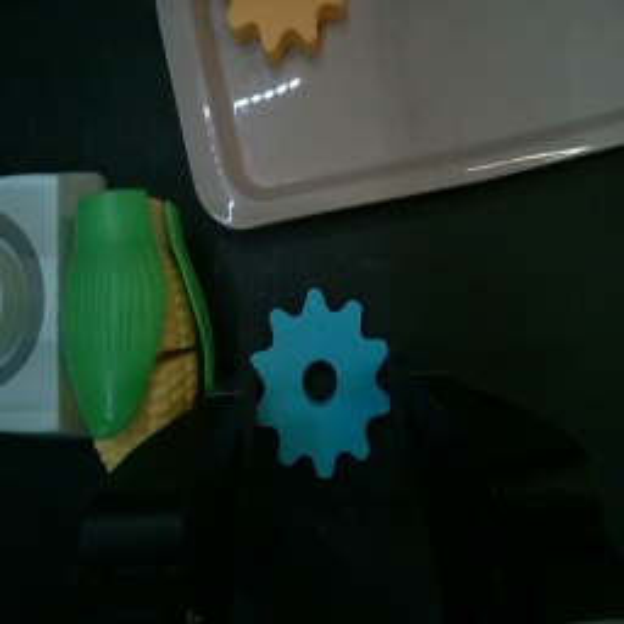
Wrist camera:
Operator: Can you tell how much farther the camera is from the spot at (386, 132) than from the spot at (522, 491) (centimetres)?
Robot: Depth-wise, the spot at (386, 132) exceeds the spot at (522, 491) by 7.4 cm.
Operator: i need the depth for the spot at (252, 32)
I need it in centimetres.
Robot: The spot at (252, 32) has a depth from the camera of 14.1 cm.
Operator: I want to know how far the spot at (520, 142) is from the spot at (252, 32). I need it in centimetres.
Robot: The spot at (520, 142) and the spot at (252, 32) are 10.6 cm apart.
Operator: In this picture, how far from the camera is the blue gear at (325, 381) (centimetres)?
Robot: From the lens, the blue gear at (325, 381) is about 14.4 cm away.
Operator: What is the distance between the camera and the spot at (30, 369) (centimetres)?
Robot: The estimated depth of the spot at (30, 369) from the camera is 11.7 cm.
Operator: Is the spot at (520, 142) less than 30 cm from the camera? Write 1 for yes and 0 for no.
Robot: 1
Operator: Let me know the depth of the spot at (483, 247). I need it in centimetres.
Robot: The spot at (483, 247) appears at a camera distance of 14.7 cm.
Operator: What's the camera's distance to the spot at (444, 193) (centimetres)?
Robot: Looking through the camera, the spot at (444, 193) is about 14.7 cm away.
